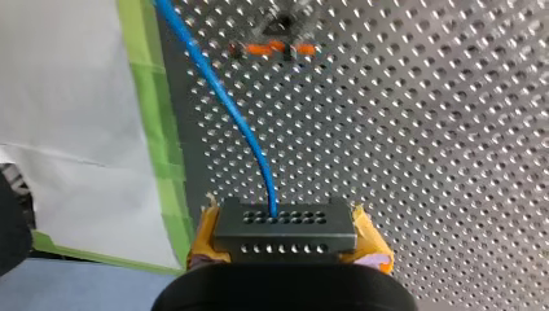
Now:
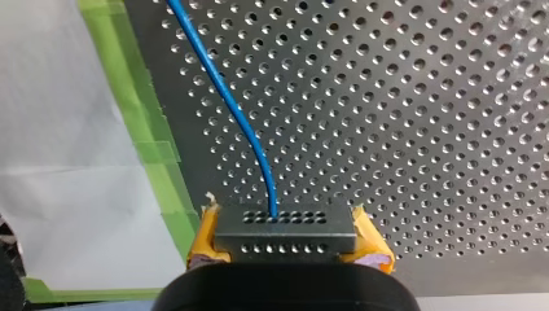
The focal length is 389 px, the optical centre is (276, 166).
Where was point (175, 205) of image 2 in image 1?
[174, 210]
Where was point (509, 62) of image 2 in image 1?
[446, 180]
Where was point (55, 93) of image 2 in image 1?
[94, 110]
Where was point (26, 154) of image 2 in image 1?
[58, 143]
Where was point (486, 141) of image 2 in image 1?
[420, 225]
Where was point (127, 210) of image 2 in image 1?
[134, 204]
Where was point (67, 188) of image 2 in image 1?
[88, 176]
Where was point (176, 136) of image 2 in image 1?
[186, 164]
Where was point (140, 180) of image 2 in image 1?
[150, 186]
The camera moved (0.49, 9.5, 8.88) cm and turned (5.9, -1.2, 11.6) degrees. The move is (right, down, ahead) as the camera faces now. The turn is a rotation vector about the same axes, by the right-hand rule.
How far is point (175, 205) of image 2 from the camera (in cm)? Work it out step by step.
Same point in image 1: (174, 210)
Lens distortion: small
Without the rotation = (174, 210) rotated by (-5.9, 1.2, -11.6) degrees = (196, 270)
Shift in y = 270 - 205 = 65 px
Pixels from centre = 270 - 166 = 104 px
Depth = (focal length * move down - pixels from centre * move ahead) / shift = (389 * 9.5 - 104 * 8.88) / 65 = (3695.5 - 923.52) / 65 = 2771.98 / 65 = 42.6 cm
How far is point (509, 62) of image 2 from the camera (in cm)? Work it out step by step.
Same point in image 1: (446, 180)
Lens distortion: small
Without the rotation = (446, 180) rotated by (-5.9, 1.2, -11.6) degrees = (460, 184)
Shift in y = 184 - 62 = 122 px
Pixels from centre = 184 - 166 = 18 px
Depth = (focal length * move down - pixels from centre * move ahead) / shift = (389 * 9.5 - 18 * 8.88) / 122 = (3695.5 - 159.84) / 122 = 3535.66 / 122 = 29.0 cm
